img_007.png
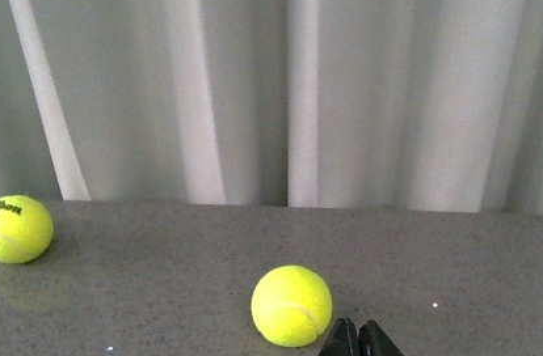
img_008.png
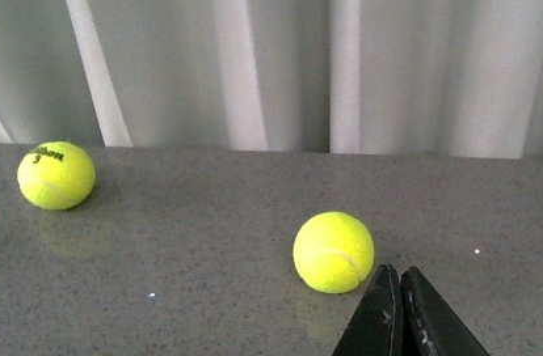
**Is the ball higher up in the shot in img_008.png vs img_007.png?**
yes

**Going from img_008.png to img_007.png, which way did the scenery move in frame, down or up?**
down

